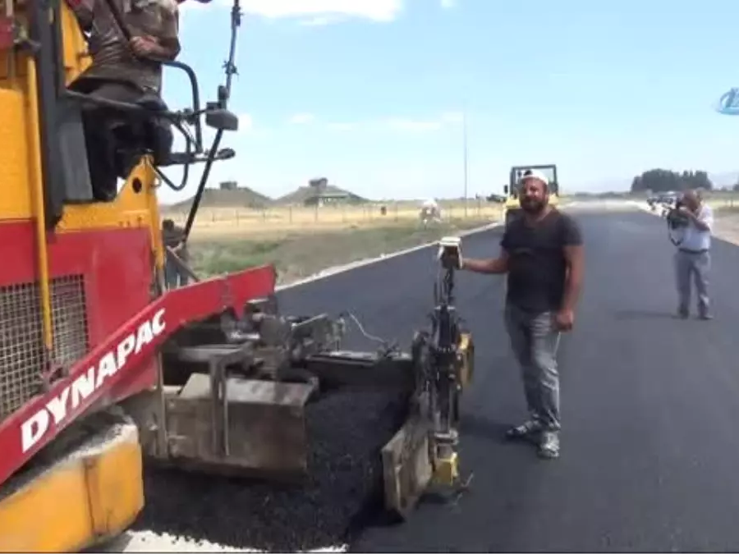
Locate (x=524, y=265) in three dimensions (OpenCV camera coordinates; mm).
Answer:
(984, -73, 6008)

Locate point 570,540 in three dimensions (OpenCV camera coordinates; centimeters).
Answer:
(95, 124, 446)

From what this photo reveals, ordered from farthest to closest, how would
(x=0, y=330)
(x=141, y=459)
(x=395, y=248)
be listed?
1. (x=395, y=248)
2. (x=141, y=459)
3. (x=0, y=330)

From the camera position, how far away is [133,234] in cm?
406

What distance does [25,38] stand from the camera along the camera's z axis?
3.33 meters

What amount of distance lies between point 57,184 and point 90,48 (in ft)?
2.55

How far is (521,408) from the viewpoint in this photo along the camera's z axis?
701 cm

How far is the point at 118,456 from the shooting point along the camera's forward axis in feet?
11.7

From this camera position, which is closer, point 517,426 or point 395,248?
point 517,426

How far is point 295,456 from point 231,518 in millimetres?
527

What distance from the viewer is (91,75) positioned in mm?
3796

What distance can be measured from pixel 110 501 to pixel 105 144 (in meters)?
1.42

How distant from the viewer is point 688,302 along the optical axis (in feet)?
39.8

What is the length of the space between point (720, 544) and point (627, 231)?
33.2 metres

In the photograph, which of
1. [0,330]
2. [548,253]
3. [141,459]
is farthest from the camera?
[548,253]

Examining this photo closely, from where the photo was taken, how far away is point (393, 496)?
4.39 m

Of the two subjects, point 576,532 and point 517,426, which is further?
point 517,426

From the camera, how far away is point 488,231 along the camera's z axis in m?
40.0

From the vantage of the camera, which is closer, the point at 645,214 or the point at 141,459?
the point at 141,459

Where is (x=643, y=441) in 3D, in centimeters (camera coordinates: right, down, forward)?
(177, 107, 612)

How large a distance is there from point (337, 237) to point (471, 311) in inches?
1030

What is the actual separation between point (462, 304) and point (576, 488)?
27.8 feet

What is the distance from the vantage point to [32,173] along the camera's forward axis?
3.38 m
